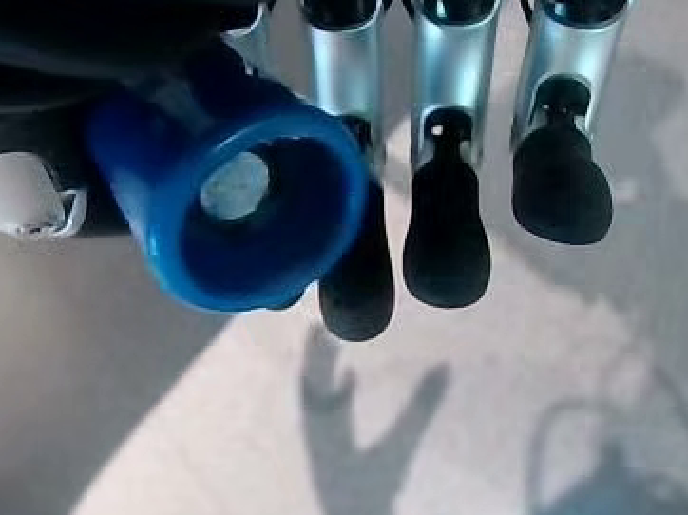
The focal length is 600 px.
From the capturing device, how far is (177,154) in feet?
0.218

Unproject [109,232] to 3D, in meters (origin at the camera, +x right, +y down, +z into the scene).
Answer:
(-0.036, -0.004, 0.094)

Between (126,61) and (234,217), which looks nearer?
(126,61)

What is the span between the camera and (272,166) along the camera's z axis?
0.080 m

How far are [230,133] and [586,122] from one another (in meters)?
0.083

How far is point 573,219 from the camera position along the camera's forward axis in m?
0.102

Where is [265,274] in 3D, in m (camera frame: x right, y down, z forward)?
(-0.010, 0.002, 0.080)

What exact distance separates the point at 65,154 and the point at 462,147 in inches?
3.41

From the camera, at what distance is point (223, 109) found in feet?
0.223

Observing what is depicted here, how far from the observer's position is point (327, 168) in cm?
8.0

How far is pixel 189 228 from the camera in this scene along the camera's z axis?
7.2 centimetres

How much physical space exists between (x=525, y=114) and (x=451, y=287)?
0.132ft

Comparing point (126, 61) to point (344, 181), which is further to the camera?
point (344, 181)

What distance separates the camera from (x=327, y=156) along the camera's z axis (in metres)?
0.079

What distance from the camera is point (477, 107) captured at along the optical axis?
140 mm

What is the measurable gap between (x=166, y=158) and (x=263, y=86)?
14 mm

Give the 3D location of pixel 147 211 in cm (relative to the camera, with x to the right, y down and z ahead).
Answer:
(-2.2, -0.5, 6.8)

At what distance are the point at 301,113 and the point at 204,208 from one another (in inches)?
0.67

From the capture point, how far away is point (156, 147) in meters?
0.067
